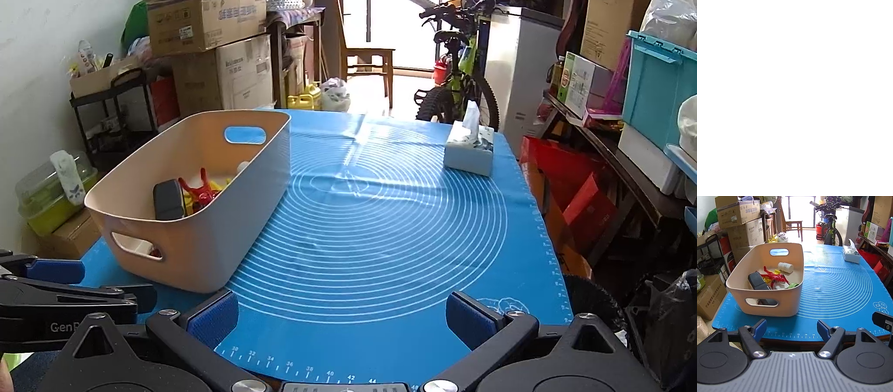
1. In this picture, how far from the camera is the surface at [867, 344]? No need to be exact.
6 cm
2. In this picture, how far from the camera is the white bottle located at [785, 267]? No need to be exact.
45 cm
3. In this picture, how far from the camera is the beige basket located at [768, 307]? No need to be exact.
28 cm
4. In this picture, how far from the camera is the blue mat located at [837, 289]? No need to be exact.
40 cm
5. In this picture, how far from the camera is the black flat box located at [757, 282]? No need to be exact.
36 cm
6. In this picture, how far from the camera is the tissue box located at [851, 255]? No need to be exact.
54 cm
